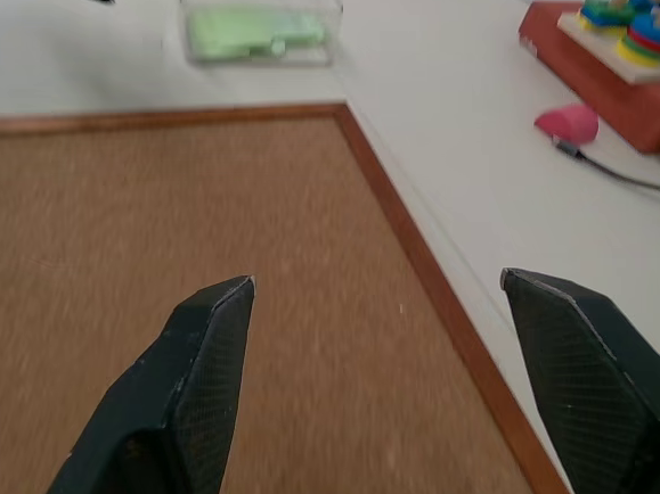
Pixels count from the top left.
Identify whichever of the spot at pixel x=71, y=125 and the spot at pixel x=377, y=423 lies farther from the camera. The spot at pixel x=71, y=125.
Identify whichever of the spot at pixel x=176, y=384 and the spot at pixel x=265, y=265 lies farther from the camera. The spot at pixel x=265, y=265.
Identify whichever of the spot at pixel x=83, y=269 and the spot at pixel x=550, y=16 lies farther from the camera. The spot at pixel x=550, y=16.
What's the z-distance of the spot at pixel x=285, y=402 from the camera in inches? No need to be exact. 8 inches.
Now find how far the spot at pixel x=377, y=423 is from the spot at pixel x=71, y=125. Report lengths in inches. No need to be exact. 11 inches.
